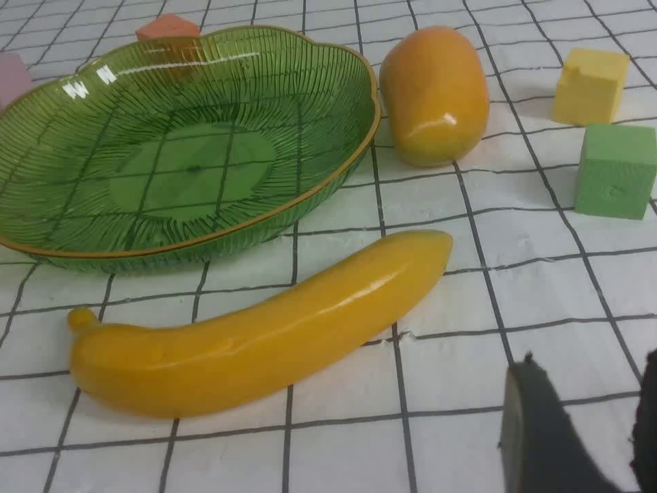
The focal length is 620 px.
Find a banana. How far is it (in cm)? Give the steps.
Location: (261, 328)
Opposite edges: (75, 378), (427, 294)
Span in the image = √((427 - 75)² + (378 - 294)²) = 362 px
True span ≈ 15.3 cm
Depth = focal length × true span / span in the image = 620 × 15.3 / 362 = 26.2 cm
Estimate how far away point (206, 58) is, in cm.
45.7
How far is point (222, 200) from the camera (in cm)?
37.2
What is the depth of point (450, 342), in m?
0.27
